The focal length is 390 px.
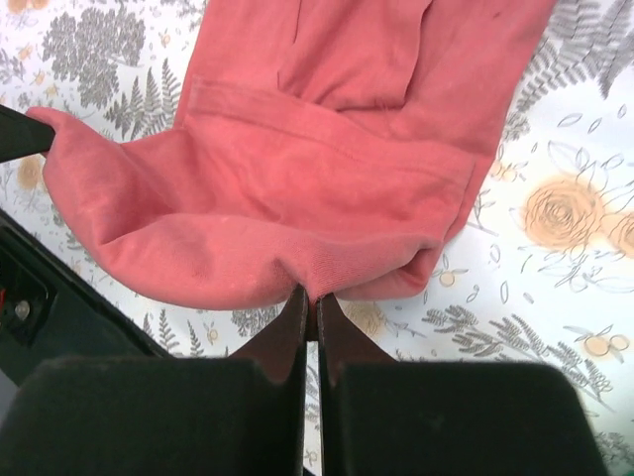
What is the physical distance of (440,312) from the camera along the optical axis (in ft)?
0.828

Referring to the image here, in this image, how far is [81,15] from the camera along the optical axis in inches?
16.12

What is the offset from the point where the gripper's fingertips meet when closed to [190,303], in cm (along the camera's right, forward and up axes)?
(-5.4, 2.1, -0.8)

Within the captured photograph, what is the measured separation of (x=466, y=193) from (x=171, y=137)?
0.731 ft

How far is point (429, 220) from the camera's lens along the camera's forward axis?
0.235 m

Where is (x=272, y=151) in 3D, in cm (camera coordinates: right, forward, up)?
(-3.2, 28.3, 6.6)

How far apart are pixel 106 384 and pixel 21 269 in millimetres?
479

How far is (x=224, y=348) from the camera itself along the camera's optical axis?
31.1 cm

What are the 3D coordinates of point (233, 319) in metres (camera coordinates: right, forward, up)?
(-0.067, 0.310, -0.062)

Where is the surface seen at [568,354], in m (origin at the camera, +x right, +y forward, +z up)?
(0.146, 0.224, -0.065)

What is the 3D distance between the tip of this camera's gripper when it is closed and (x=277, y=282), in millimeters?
15

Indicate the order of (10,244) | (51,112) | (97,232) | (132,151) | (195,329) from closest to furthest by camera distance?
(97,232) < (51,112) < (132,151) < (195,329) < (10,244)

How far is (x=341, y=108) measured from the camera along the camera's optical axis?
27.9 cm

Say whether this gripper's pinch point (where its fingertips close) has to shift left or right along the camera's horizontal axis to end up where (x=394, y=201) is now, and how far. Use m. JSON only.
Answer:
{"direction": "right", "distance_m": 0.050}

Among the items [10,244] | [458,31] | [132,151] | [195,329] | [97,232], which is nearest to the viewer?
[97,232]

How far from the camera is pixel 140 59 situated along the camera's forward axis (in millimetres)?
372

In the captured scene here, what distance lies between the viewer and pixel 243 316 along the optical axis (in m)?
0.307

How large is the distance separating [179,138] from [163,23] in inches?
5.59

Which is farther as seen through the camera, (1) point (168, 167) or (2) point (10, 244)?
(2) point (10, 244)

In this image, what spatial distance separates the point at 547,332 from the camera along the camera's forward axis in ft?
0.751

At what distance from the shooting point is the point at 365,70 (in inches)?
10.68

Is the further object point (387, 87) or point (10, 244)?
point (10, 244)

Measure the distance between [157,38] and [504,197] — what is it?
33.9 centimetres

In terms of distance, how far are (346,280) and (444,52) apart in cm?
19.4

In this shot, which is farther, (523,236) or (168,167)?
(168,167)

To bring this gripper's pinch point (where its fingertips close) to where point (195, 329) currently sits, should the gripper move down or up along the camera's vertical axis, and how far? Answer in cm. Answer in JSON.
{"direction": "down", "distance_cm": 5.3}

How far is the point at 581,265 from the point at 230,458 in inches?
9.94
